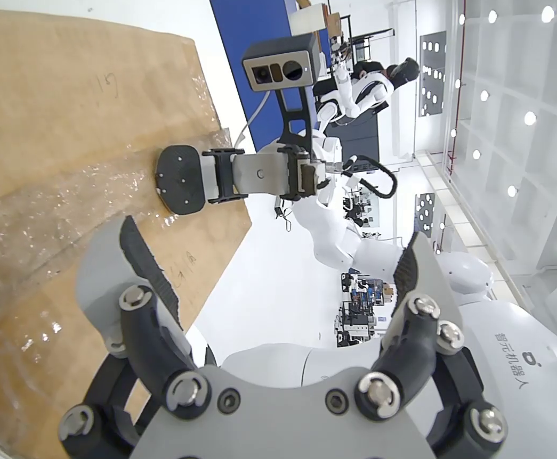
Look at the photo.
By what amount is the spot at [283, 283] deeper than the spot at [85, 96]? 3375 mm.
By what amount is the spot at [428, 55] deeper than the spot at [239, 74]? 5403 mm.
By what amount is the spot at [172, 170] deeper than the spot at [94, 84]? 59 mm.
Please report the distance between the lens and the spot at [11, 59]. 114 mm.
